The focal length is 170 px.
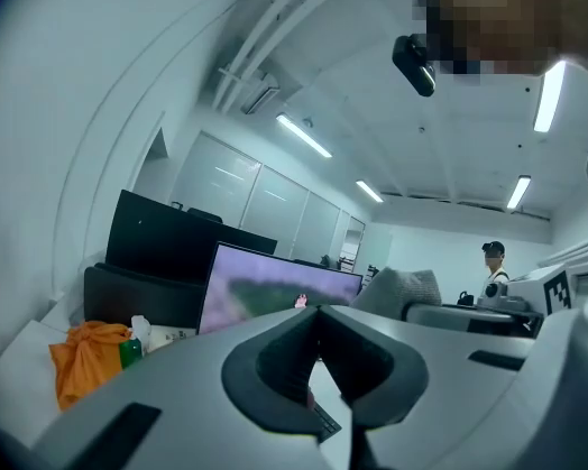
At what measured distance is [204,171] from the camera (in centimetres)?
242.1

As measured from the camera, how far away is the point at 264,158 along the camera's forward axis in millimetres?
2922

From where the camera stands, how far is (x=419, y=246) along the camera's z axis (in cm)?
381.7

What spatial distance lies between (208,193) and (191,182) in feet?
1.007

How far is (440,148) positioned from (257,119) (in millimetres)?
3270

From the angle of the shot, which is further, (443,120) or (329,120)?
(329,120)

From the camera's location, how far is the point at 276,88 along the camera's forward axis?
74.37 inches

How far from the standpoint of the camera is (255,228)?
305.4 cm

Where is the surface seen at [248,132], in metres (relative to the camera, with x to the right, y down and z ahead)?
(-0.830, -1.763, 2.662)

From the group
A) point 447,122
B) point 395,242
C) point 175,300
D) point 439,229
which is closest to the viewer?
point 175,300

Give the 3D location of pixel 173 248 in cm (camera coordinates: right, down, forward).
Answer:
(-41.4, 5.0, 53.2)

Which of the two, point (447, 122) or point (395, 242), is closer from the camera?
point (447, 122)

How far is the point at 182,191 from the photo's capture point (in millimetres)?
2289

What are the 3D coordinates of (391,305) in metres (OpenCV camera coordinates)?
(0.094, 0.072, 0.147)

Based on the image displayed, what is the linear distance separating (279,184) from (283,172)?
0.258 metres

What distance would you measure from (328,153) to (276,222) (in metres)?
1.599

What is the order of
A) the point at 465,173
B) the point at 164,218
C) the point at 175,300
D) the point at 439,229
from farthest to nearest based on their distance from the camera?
the point at 439,229 → the point at 465,173 → the point at 164,218 → the point at 175,300

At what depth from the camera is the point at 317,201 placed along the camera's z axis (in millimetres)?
3776

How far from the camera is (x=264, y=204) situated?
3078 millimetres

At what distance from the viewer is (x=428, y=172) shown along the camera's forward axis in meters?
3.053

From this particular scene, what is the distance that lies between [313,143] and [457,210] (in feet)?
13.495

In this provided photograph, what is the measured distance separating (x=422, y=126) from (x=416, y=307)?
129.25 inches
